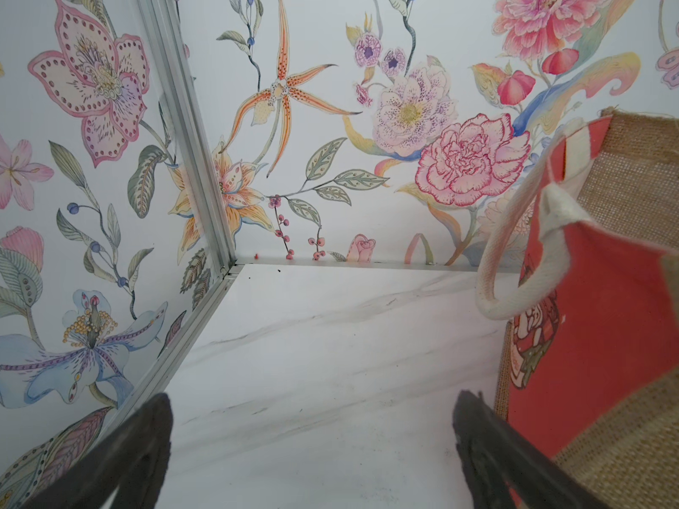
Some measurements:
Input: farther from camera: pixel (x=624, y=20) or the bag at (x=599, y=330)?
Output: pixel (x=624, y=20)
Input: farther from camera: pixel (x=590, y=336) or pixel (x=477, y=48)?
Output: pixel (x=477, y=48)
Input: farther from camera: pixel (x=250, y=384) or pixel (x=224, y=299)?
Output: pixel (x=224, y=299)
